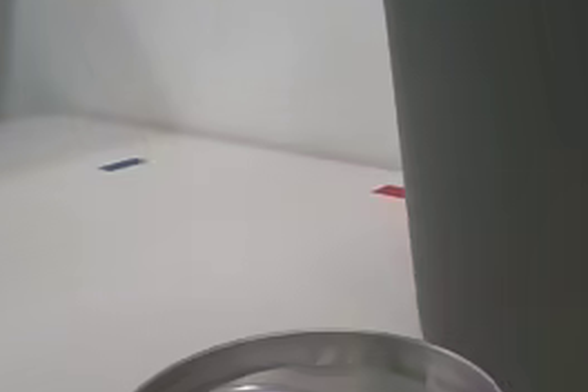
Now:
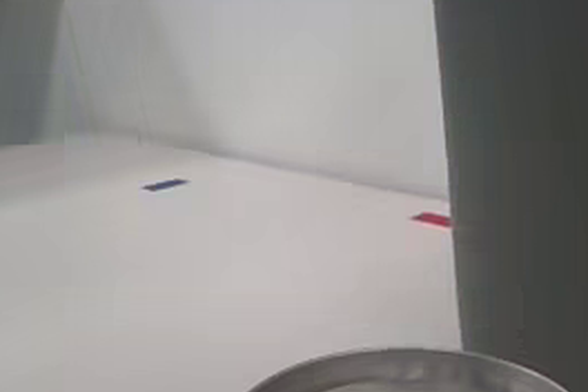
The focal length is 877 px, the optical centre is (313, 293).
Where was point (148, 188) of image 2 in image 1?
[105, 168]
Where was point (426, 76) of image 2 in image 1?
[385, 47]
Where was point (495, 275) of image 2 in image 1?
[448, 248]
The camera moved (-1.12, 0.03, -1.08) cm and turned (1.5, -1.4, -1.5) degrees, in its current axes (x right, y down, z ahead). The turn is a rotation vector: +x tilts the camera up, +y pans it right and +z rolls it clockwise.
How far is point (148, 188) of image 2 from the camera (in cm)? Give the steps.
Same point in image 1: (105, 168)
Lens distortion: small
With the camera's turn undone = (105, 168) rotated by (-1.5, 1.4, 1.5) degrees = (131, 187)
Shift in x = 131 - 148 = -17 px
Pixels from centre = 131 - 313 = -182 px
Depth = (focal length * move right - pixels from centre * move ahead) / shift = (877 * (-1.12) - (-182) * (-1.08)) / (-17) = (-982.24 - 196.56) / (-17) = -1178.8 / (-17) = 69.3 cm
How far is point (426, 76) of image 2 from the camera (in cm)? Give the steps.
Same point in image 1: (385, 47)
Lens distortion: small
With the camera's turn undone = (385, 47) rotated by (-1.5, 1.4, 1.5) degrees = (412, 73)
Shift in x = 412 - 426 = -14 px
Pixels from centre = 412 - 313 = 99 px
Depth = (focal length * move right - pixels from centre * move ahead) / shift = (877 * (-1.12) - 99 * (-1.08)) / (-14) = (-982.24 - (-106.92)) / (-14) = -875.32 / (-14) = 62.5 cm
